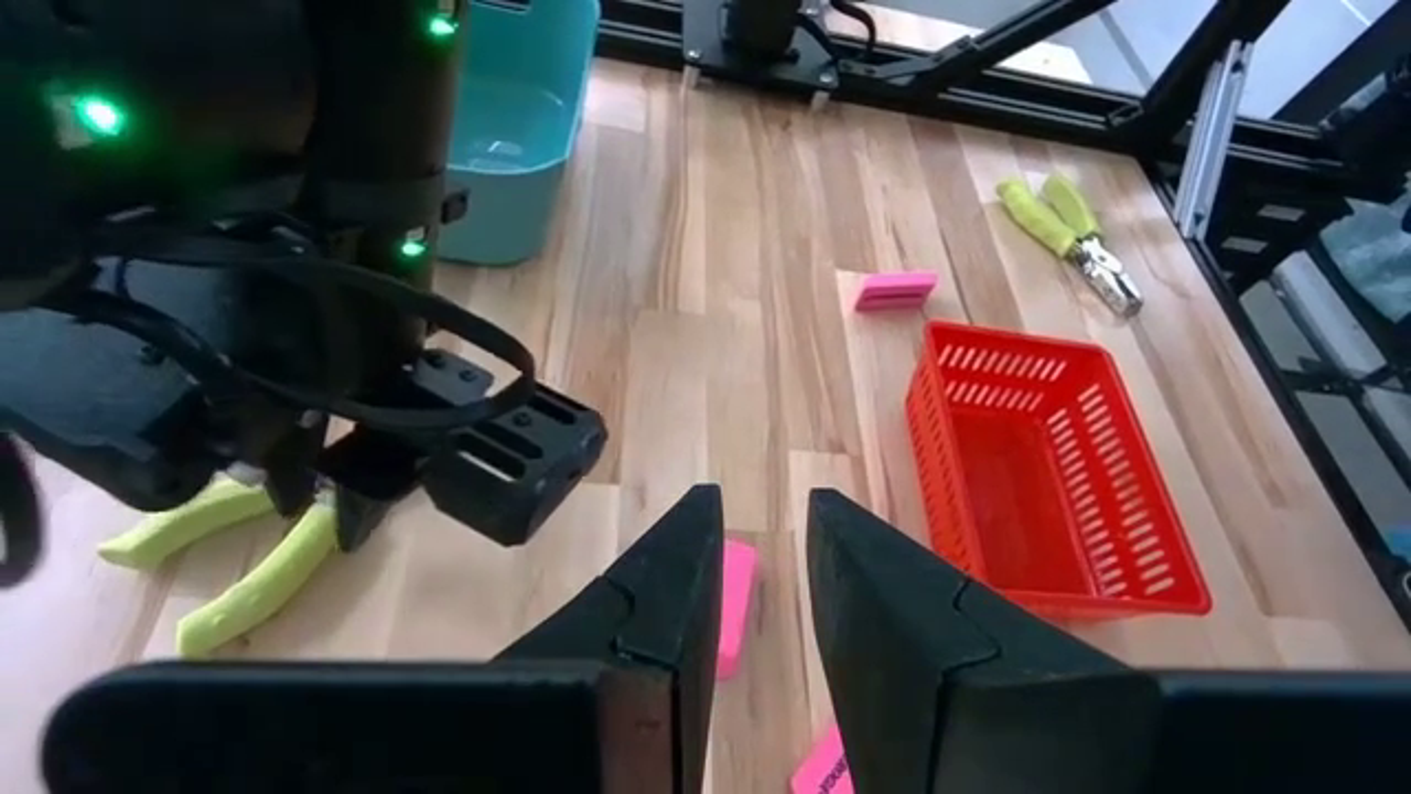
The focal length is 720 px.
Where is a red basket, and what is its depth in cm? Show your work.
Pixel: (1050, 517)
Edge pixels: (925, 496), (1149, 451)
Apparent size = √((1149 − 925)² + (496 − 451)²) = 228 px
Real size ≈ 11.7 cm
Depth = focal length × real size ÷ apparent size = 720 × 11.7 ÷ 228 = 36.9 cm
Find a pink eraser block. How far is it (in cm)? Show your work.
Pixel: (741, 554)
Edge pixels: (732, 674), (740, 542)
Apparent size = √((740 − 732)² + (674 − 542)²) = 132 px
Real size ≈ 5.8 cm
Depth = focal length × real size ÷ apparent size = 720 × 5.8 ÷ 132 = 31.6 cm
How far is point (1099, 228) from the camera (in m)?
0.55
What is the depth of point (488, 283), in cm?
40.9
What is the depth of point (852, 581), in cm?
8.1
